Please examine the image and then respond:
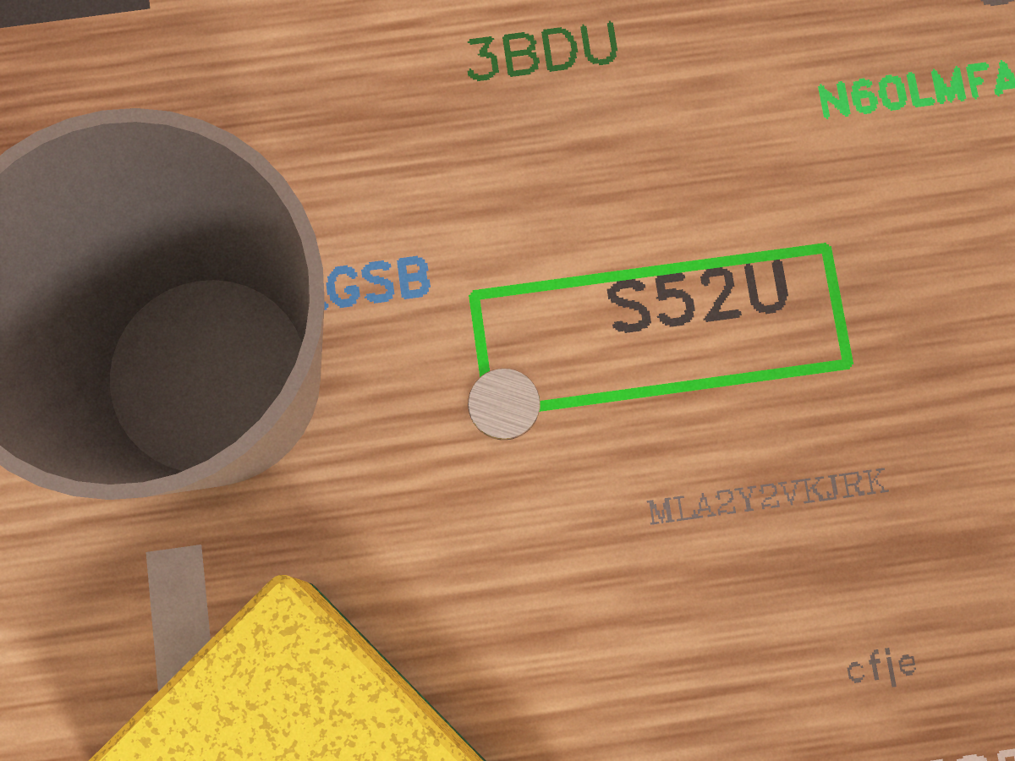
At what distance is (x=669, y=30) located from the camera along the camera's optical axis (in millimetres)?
379

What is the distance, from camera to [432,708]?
340 mm

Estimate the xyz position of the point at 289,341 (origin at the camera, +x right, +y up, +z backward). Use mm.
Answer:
(-56, 10, -359)

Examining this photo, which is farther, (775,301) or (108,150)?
(775,301)

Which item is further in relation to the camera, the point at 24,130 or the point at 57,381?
the point at 24,130

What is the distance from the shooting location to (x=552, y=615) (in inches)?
13.74

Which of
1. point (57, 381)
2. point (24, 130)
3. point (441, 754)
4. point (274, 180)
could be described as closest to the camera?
point (274, 180)

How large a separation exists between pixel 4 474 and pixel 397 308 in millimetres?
109

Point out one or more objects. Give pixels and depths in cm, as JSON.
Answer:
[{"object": "coin", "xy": [503, 403], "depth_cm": 35.7}]

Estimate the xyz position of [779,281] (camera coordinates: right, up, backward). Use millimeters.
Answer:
(72, 26, -365)

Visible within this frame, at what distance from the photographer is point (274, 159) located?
0.372m

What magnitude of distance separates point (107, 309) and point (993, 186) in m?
0.233

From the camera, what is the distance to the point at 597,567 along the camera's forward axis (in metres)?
0.351

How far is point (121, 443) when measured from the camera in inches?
13.54

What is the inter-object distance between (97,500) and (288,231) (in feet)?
0.343

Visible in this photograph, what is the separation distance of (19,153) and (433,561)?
0.140 m

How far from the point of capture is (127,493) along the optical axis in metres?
0.271

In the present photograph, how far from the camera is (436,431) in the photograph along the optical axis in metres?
0.358
